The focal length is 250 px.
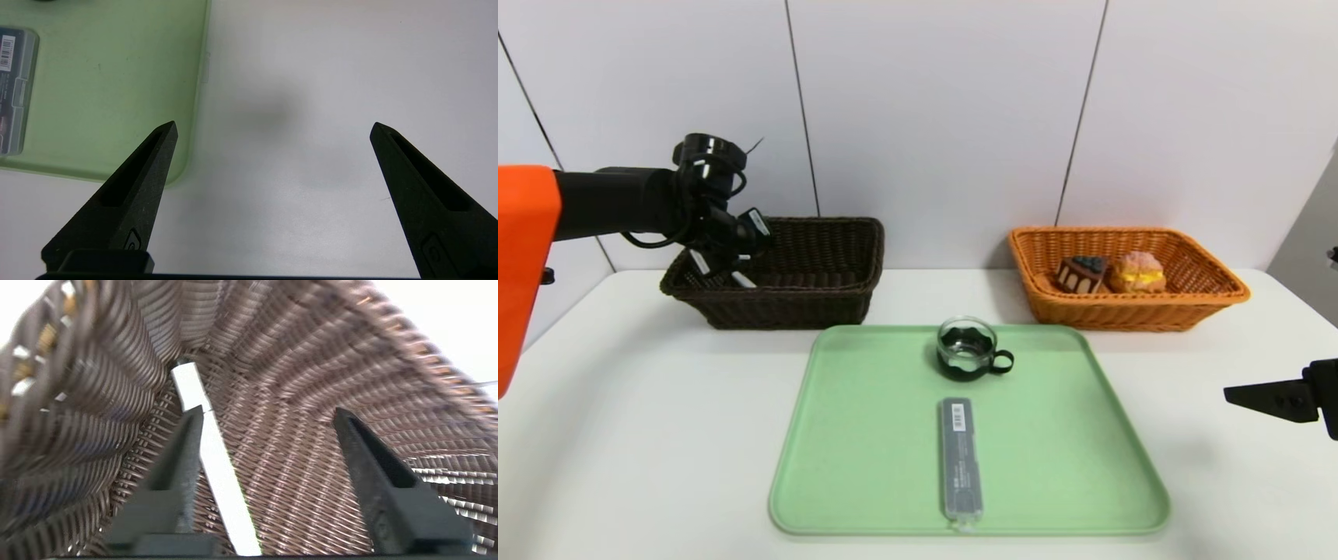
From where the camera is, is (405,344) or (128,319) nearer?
(128,319)

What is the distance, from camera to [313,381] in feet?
0.57

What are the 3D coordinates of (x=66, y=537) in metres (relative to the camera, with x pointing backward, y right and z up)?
(-0.113, -0.083, -0.053)

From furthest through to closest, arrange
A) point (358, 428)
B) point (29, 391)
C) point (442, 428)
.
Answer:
point (442, 428) > point (358, 428) > point (29, 391)

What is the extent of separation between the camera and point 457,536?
0.07m

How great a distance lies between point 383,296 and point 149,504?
5.19 inches

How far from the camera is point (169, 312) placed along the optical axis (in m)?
0.12

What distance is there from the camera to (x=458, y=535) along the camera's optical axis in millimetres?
69

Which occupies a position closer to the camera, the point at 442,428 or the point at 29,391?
the point at 29,391

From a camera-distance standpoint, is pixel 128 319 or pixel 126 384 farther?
pixel 126 384

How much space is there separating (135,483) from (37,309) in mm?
114

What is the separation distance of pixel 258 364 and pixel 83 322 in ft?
0.39

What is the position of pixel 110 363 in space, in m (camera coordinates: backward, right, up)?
(-0.098, -0.054, 0.023)

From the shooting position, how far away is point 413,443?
200mm

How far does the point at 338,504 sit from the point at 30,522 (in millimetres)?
205

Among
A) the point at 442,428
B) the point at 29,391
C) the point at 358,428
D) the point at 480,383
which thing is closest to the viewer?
the point at 29,391

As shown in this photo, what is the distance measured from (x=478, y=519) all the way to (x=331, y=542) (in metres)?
0.11

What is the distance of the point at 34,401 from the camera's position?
69 mm

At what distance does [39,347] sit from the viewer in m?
0.07

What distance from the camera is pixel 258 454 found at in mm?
192

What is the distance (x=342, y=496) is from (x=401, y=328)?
0.485 ft

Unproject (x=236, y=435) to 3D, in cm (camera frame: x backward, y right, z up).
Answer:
(-18.6, -0.9, -1.1)

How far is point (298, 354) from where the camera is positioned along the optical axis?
15.6 cm
